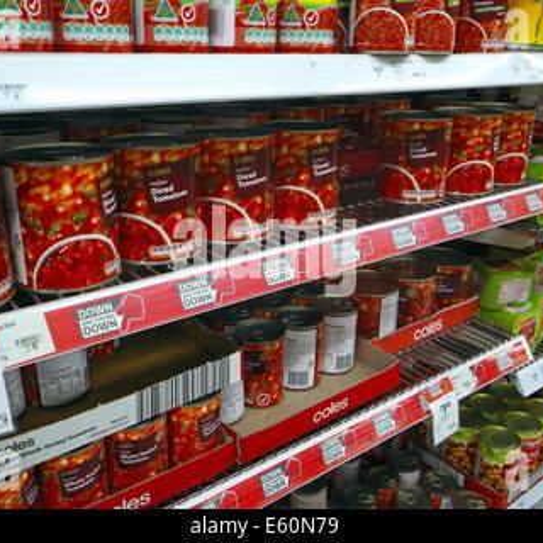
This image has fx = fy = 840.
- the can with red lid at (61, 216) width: 8.9 centimeters
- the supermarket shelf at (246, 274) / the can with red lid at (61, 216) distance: 18.7 centimeters
